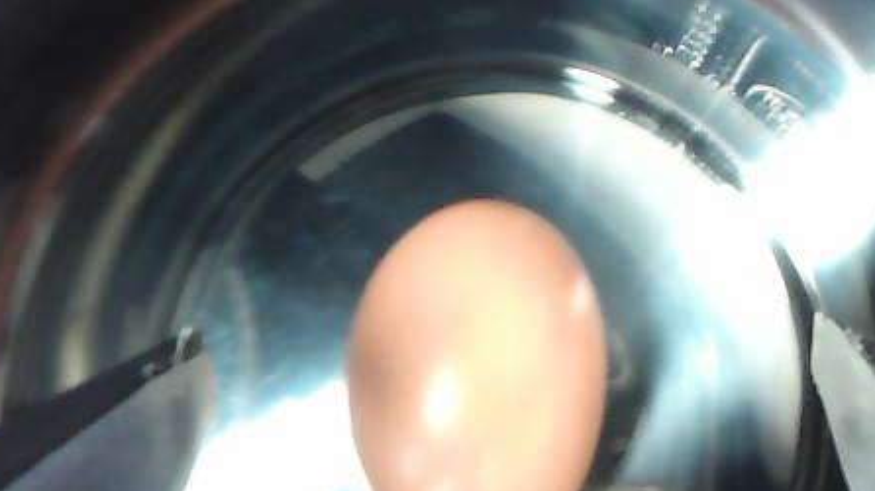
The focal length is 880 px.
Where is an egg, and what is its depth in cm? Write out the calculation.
Location: (471, 385)
Endpoints: (348, 390), (605, 390)
Size in the image = 605 - 348 = 257 px
Physical size: about 3.9 cm
Distance = focal length * physical size / size in the image = 880 * 3.9 / 257 = 13.4 cm
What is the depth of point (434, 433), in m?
0.125
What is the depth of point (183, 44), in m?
0.163
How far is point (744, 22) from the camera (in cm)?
16.9
